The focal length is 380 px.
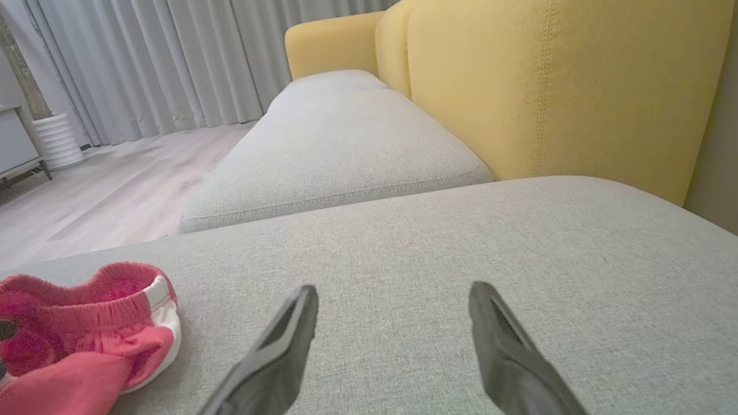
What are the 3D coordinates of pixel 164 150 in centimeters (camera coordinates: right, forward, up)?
(-158.0, 310.3, 43.4)

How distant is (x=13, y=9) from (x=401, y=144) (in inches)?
155.07

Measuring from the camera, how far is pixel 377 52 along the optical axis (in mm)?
2681

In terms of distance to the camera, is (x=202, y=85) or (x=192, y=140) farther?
(x=202, y=85)

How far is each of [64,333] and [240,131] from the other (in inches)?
130.39

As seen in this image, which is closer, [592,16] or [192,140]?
[592,16]

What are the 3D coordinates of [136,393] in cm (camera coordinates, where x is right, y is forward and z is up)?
(-14.1, 21.9, -11.1)

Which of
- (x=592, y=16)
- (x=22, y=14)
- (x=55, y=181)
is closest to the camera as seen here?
(x=592, y=16)

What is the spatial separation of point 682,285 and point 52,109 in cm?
437.6

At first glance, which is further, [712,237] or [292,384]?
[712,237]

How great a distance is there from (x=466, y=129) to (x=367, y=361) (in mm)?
733

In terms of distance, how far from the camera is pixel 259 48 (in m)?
3.634

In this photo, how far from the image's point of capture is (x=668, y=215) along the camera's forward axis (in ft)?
1.161

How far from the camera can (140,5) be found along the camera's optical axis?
11.272 feet

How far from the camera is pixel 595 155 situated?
590mm

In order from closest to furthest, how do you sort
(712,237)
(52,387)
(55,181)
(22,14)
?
(52,387), (712,237), (55,181), (22,14)

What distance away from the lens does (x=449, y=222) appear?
37.6 centimetres

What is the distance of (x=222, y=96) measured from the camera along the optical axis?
147.04 inches

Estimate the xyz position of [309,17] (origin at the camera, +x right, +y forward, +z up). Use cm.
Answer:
(-51.4, 358.6, 163.4)

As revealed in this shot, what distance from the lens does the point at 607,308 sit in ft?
0.770

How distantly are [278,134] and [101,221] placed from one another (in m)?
1.260

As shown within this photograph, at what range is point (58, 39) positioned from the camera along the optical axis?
3449 mm

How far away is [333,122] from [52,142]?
2994 millimetres
